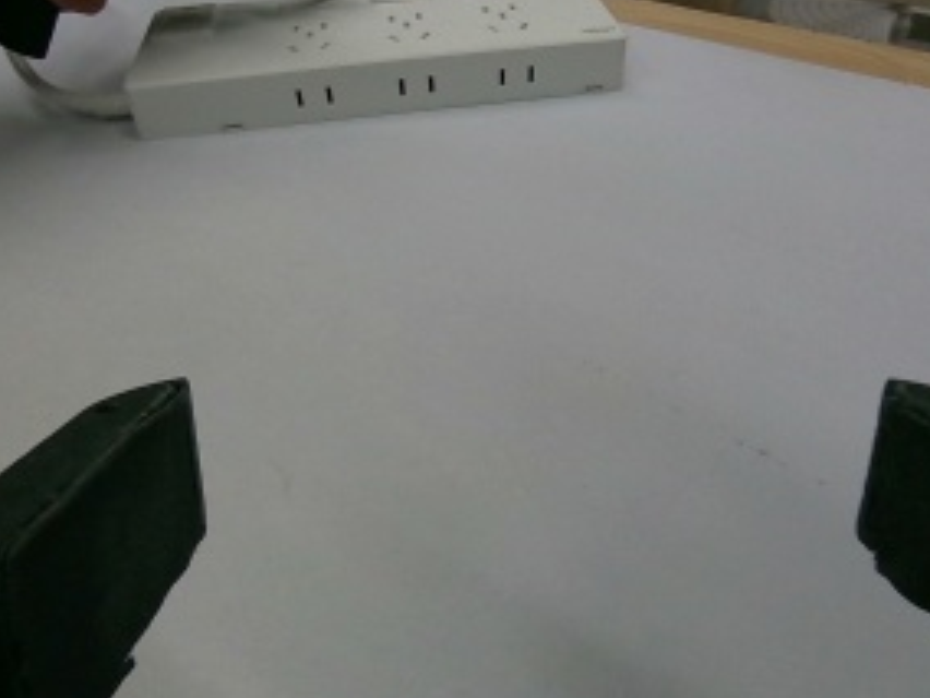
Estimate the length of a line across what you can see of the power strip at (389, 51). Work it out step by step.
True size ≈ 21.0 cm
Endpoints: (128, 76), (620, 30)
Size in the image = sqrt((620 - 128)^2 + (76 - 30)^2) = 494 px
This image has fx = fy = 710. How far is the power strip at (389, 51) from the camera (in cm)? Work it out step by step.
Distance = focal length * true size / size in the image = 710 * 21.0 / 494 = 30.2 cm
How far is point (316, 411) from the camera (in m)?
0.19
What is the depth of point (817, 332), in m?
0.21
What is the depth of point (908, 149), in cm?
27.6
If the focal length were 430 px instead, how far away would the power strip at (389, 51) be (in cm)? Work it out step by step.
Distance = focal length * true size / size in the image = 430 * 21.0 / 494 = 18.3 cm
